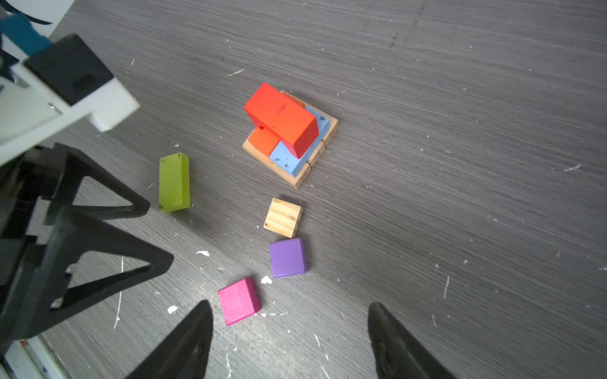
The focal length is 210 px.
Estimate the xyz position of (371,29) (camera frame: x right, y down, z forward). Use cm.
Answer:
(9.3, -17.5, 24.6)

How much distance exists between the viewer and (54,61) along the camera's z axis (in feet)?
0.384

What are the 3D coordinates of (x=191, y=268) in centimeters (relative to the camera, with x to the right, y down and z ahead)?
(-10.7, 7.8, 22.7)

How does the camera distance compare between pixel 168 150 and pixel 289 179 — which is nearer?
pixel 289 179

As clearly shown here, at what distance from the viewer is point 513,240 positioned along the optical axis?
16.9 centimetres

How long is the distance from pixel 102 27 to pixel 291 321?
0.538 m

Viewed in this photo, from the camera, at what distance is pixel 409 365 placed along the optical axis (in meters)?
0.062

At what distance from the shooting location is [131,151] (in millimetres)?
288

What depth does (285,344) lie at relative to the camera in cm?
18.9

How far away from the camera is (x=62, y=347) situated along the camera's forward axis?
239mm

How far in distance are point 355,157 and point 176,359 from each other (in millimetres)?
197

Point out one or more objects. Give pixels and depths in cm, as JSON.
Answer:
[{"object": "magenta cube", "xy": [239, 301], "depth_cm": 19.2}, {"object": "tan cube", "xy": [283, 217], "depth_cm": 20.3}, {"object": "wood block tower", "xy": [288, 131], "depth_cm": 17.0}, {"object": "purple cube", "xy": [288, 257], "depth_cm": 19.2}, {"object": "table", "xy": [460, 98], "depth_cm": 20.5}]

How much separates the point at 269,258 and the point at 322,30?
0.260 m

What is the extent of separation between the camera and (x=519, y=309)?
0.158 m

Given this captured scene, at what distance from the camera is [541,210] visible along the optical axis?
0.170 meters

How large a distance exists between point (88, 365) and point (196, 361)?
0.262 meters

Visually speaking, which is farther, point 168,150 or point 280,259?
point 168,150

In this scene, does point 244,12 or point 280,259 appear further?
point 244,12
